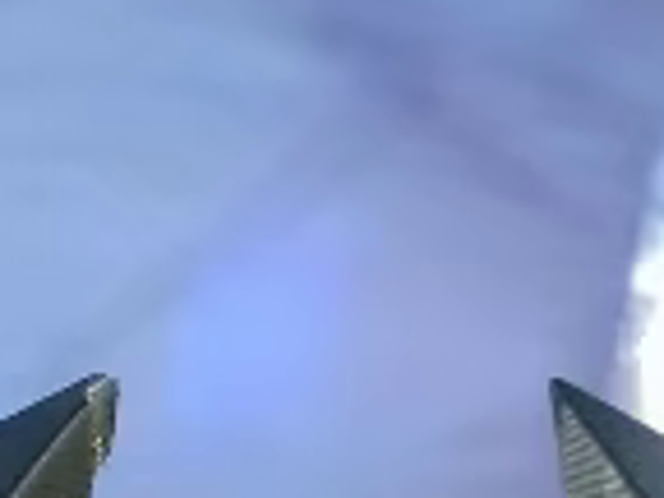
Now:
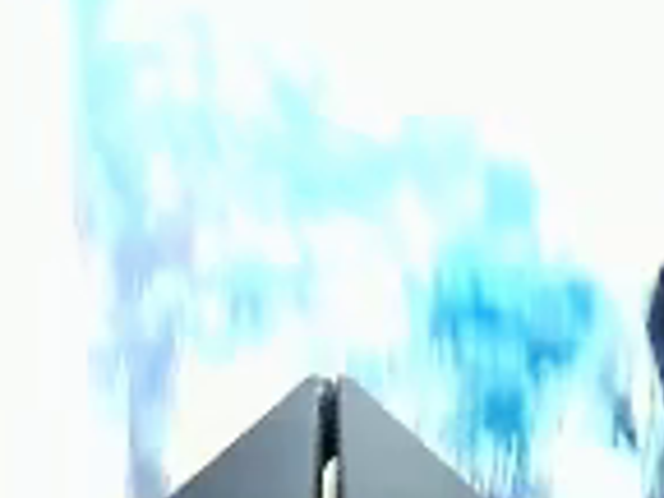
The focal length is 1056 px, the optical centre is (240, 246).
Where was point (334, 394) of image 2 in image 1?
on the gripper
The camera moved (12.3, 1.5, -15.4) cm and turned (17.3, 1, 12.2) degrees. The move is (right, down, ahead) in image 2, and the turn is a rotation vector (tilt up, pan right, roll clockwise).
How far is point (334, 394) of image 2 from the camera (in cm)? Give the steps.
In image 1: it moves with the camera, so can't triangulate
Depth ≈ 15.7 cm
